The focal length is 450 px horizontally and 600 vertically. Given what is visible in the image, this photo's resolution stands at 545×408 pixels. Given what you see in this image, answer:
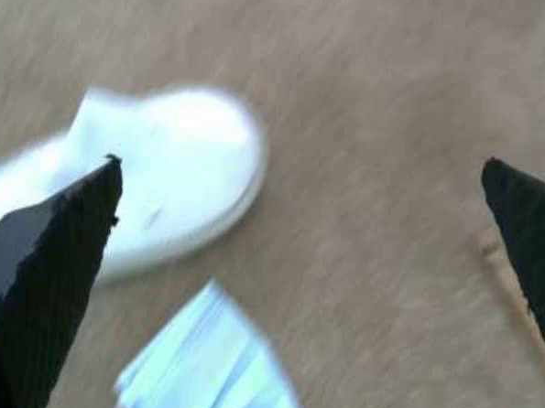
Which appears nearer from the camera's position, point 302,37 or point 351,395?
point 351,395

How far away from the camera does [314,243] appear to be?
33.1cm

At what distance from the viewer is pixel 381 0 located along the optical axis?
48.6cm

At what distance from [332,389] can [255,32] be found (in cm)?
25.9

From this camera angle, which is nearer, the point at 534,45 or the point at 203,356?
the point at 203,356

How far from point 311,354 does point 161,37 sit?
24.8 cm

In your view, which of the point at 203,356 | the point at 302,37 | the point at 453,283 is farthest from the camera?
the point at 302,37

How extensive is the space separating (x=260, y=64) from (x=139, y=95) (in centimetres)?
11.2

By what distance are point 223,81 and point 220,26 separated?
57mm

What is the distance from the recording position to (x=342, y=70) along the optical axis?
422 millimetres

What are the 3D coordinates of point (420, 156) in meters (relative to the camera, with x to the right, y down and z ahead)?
(0.130, -0.032, 0.391)

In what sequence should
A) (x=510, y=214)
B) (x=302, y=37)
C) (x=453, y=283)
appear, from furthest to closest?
(x=302, y=37), (x=453, y=283), (x=510, y=214)

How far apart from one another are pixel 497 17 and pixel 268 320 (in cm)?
41.1

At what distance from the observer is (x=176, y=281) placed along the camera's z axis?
298 millimetres

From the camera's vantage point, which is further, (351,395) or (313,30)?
(313,30)

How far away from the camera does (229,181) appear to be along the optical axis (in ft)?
1.037

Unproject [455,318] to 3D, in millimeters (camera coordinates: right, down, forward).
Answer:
(133, 62, 326)

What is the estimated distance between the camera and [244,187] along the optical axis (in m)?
0.324

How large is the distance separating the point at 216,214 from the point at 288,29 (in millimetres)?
190

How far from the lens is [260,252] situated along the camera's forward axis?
0.319m

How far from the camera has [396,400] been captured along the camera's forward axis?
291 millimetres

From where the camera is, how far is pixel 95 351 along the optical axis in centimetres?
27.0

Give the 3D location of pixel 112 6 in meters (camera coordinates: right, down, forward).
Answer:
(-0.149, -0.138, 0.402)
